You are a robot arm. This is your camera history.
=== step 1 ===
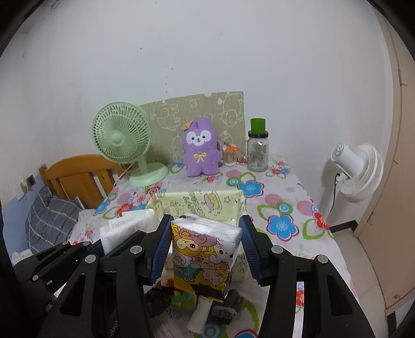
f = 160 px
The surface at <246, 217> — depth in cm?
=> 11.4 centimeters
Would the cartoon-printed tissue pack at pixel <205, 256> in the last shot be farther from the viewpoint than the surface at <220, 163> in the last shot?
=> No
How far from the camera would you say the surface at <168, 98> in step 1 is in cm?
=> 57.9 centimeters
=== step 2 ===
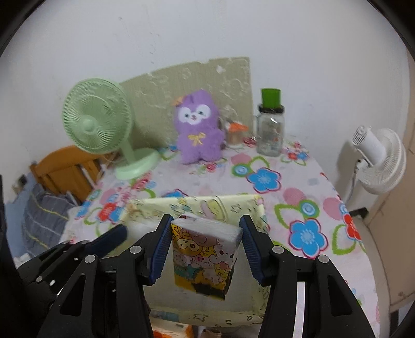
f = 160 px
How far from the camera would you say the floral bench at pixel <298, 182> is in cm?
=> 33.5 centimeters
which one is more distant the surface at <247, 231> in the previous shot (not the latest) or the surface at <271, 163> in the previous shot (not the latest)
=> The surface at <271, 163> in the previous shot (not the latest)
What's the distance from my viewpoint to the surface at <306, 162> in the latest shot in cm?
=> 38.4 centimeters
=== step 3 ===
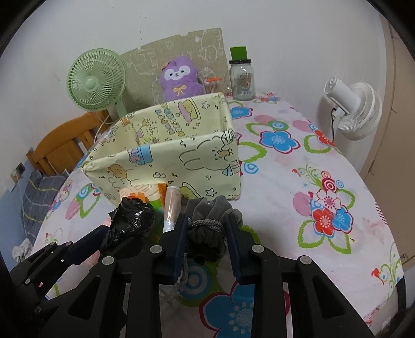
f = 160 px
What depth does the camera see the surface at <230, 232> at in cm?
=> 9.7 centimeters
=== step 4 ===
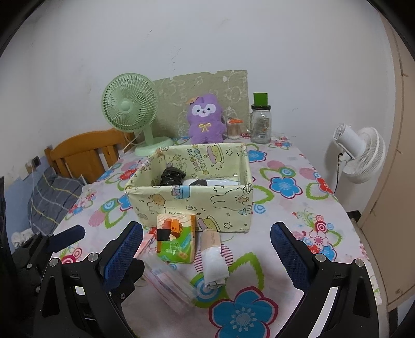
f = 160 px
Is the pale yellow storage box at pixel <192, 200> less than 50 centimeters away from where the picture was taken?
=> Yes
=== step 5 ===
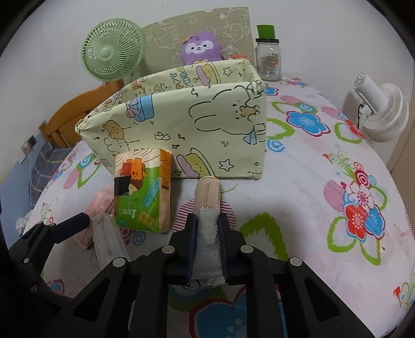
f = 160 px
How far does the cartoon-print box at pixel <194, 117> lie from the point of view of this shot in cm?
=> 11.4 centimeters
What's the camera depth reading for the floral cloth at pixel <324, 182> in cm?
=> 13.9 centimeters
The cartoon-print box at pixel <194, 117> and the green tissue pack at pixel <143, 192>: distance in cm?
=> 7.4 centimeters
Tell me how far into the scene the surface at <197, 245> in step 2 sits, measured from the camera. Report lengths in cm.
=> 10.3 centimeters
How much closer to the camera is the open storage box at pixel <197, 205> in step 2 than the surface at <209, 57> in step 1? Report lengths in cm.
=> 27.1 centimeters
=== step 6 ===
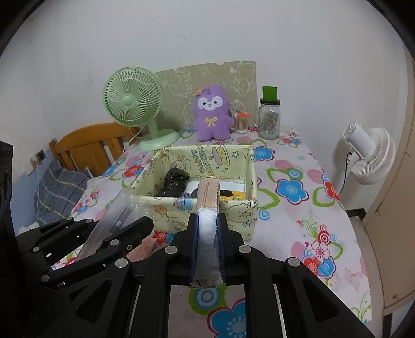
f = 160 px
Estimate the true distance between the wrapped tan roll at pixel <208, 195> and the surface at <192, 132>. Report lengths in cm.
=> 57.3 centimeters
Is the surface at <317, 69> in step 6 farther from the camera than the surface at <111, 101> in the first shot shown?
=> No
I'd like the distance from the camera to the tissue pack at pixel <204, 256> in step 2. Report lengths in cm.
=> 10.2 centimeters
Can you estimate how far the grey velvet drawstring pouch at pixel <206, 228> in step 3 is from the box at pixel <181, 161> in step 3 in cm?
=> 7.2 centimeters
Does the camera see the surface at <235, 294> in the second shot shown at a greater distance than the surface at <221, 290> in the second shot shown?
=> Yes
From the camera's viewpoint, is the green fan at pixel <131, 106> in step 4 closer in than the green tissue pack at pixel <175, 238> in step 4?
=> No
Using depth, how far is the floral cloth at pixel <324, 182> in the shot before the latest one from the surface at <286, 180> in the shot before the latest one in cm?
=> 4.7 centimeters
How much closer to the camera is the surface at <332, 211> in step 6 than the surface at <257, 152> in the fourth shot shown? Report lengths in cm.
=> 24.5 centimeters
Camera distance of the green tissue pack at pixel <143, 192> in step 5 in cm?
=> 12.6 centimeters
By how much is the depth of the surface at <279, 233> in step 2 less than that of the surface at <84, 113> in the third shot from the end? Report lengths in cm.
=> 41.8 centimeters
